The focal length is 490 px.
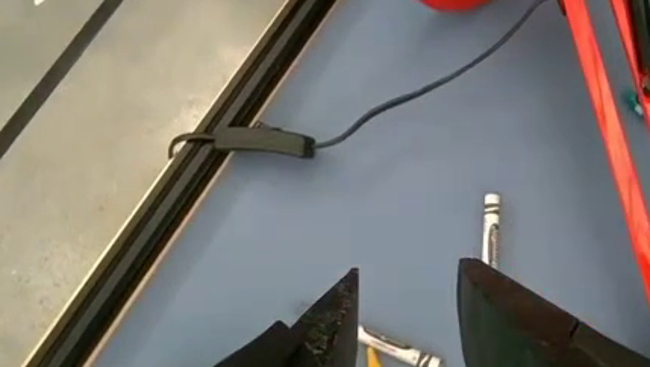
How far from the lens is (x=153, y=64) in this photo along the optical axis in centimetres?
149.5

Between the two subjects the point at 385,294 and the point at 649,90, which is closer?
the point at 649,90

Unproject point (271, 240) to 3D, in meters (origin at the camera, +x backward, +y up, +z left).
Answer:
(-0.309, -0.036, 0.033)

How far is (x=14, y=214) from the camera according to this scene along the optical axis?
55.32 inches

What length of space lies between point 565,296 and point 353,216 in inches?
5.06

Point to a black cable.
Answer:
[367, 116]

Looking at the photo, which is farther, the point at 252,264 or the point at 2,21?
the point at 2,21

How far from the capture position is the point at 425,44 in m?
0.336

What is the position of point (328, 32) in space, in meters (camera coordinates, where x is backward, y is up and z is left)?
(-0.359, 0.108, -0.003)

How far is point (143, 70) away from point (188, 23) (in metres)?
0.198

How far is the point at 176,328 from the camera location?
0.302m

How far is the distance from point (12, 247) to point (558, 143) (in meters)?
1.470

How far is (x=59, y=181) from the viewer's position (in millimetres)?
1412

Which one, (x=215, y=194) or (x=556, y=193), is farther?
(x=215, y=194)

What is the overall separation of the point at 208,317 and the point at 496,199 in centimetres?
18.6

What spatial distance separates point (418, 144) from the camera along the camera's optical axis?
31.0 centimetres

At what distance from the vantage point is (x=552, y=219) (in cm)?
27.3

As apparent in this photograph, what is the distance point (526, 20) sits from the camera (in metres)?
0.325
